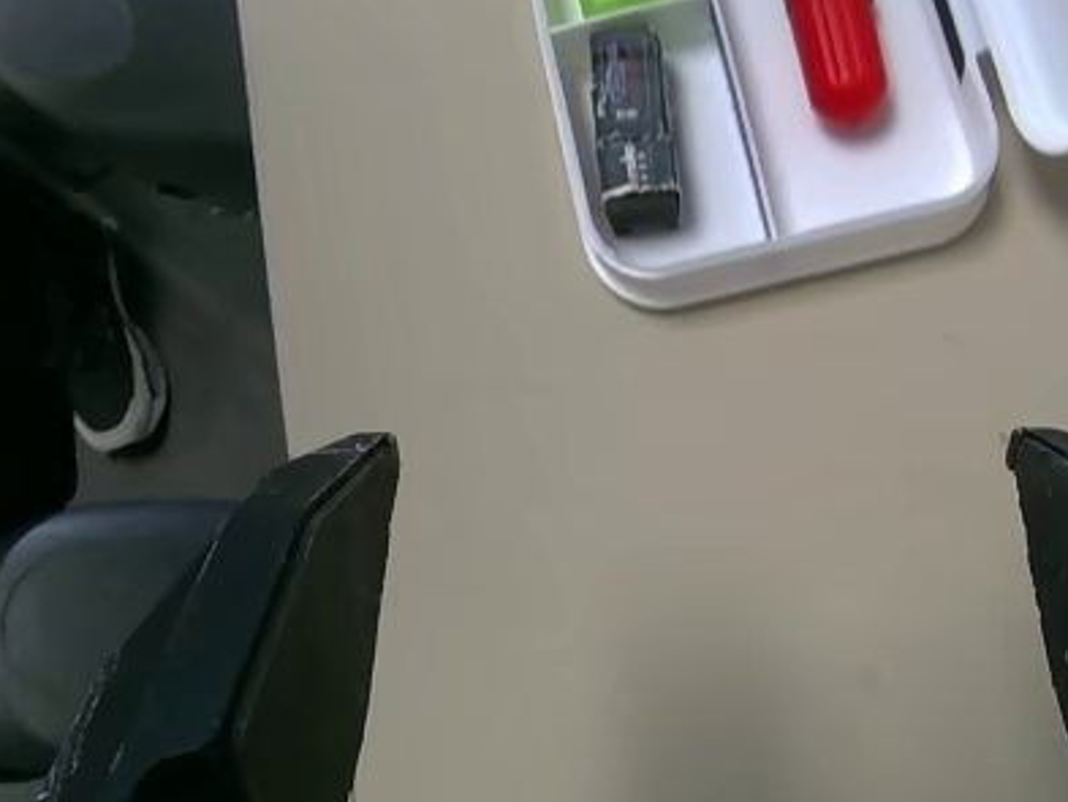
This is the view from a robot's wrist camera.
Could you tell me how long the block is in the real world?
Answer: around 4.6 cm
